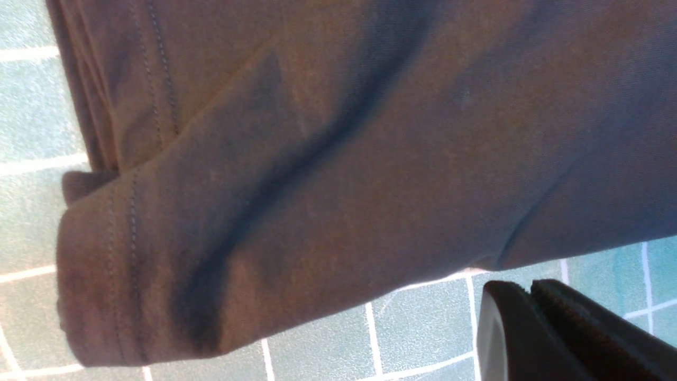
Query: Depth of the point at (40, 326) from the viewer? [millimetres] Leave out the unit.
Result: 188
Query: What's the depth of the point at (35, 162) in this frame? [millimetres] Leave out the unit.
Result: 179
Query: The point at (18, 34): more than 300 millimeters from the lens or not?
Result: No
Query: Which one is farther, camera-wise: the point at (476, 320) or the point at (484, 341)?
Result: point at (476, 320)
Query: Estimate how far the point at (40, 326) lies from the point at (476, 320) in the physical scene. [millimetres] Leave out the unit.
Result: 186
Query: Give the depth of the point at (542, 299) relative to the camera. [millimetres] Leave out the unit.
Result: 104
